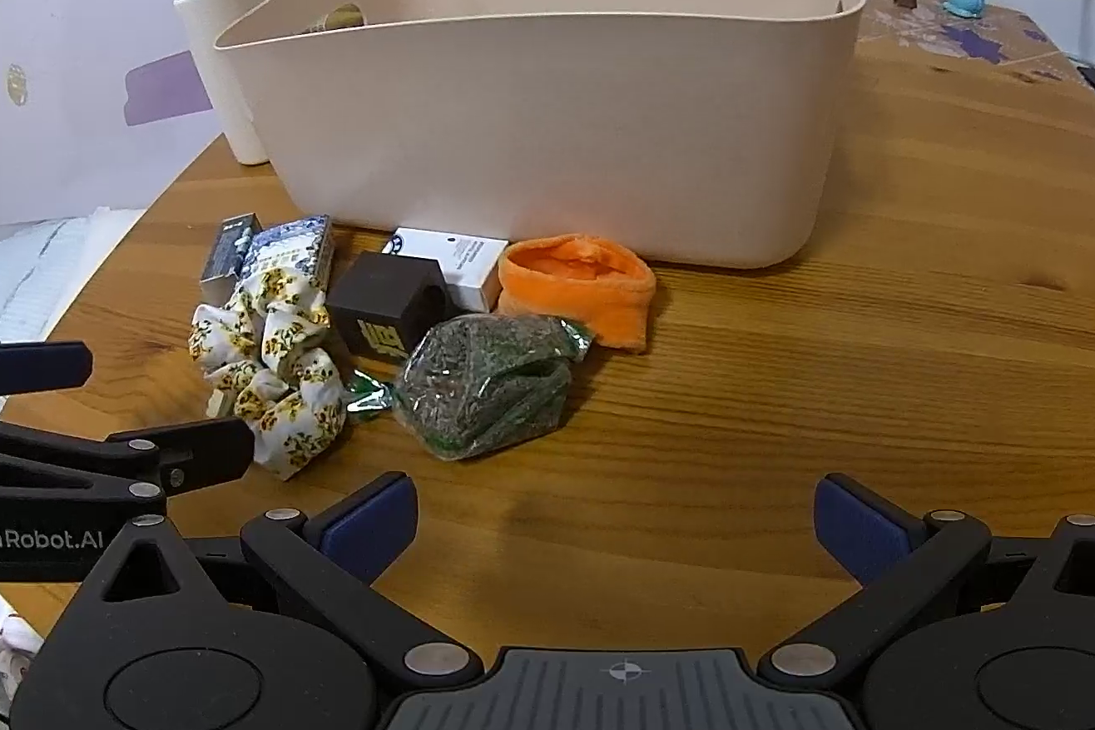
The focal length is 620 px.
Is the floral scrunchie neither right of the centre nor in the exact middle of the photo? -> Yes
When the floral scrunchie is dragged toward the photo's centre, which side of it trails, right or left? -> Left
